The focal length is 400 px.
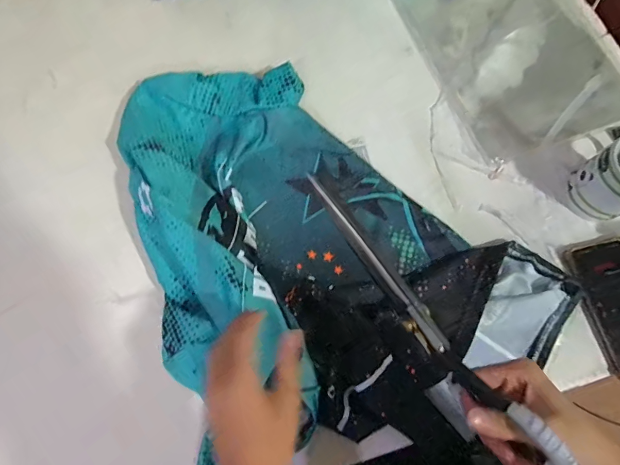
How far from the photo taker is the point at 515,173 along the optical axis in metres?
0.551

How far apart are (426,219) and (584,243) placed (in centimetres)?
20.2

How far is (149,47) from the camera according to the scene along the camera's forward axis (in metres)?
0.594

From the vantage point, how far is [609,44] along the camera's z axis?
60.7 centimetres

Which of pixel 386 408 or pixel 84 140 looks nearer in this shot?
pixel 386 408

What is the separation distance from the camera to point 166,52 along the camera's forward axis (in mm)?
595

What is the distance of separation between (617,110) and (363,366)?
1.674 feet

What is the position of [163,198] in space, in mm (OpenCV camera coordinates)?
(-174, -41, 465)

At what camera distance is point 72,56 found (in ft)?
1.945

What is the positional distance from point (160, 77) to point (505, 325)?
1.874 feet

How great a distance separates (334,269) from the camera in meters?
0.499

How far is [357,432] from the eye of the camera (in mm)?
440

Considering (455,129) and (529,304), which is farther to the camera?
(455,129)

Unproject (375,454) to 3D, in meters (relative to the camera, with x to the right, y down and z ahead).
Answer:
(0.071, 0.243, 0.436)

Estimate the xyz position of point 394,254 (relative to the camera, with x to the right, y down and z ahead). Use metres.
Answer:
(0.109, 0.029, 0.519)

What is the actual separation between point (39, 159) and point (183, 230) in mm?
311

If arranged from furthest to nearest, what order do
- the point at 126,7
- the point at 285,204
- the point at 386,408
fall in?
the point at 126,7 → the point at 285,204 → the point at 386,408

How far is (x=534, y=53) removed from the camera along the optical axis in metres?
0.684

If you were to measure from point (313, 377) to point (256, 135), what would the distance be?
32.3 centimetres

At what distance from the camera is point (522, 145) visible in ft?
1.853

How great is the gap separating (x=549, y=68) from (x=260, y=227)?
548 mm

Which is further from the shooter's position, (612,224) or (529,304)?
(612,224)

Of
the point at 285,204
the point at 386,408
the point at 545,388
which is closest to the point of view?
the point at 545,388
